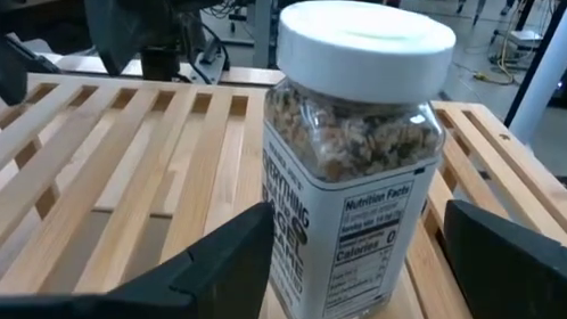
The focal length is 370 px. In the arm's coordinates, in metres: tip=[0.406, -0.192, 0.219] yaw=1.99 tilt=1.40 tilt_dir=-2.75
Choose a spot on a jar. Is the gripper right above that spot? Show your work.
Jar: pixel (354, 137)
Spot straight below the gripper: (359, 222)
Error right in the image ≈ -0.007 m
Error up in the image ≈ 0.002 m
Image right, in the arm's axes = (cos(yaw), sin(yaw)) = (cos(1.99), sin(1.99)) = (-0.407, 0.913)
Image up, in the arm's axes = (-sin(yaw), cos(yaw)) = (-0.913, -0.407)
Move = error right × image right + error up × image up = -0.007 × (-0.407, 0.913) + 0.002 × (-0.913, -0.407) = (0.001, -0.007) m
Goal = tip + move = (0.406, -0.192) + (0.001, -0.007) = (0.407, -0.199) m
Length of the move = √(0.001² + (-0.007)²) = 0.007 m
Lined up (within 0.02 m)? 0.007 < 0.02, so yes
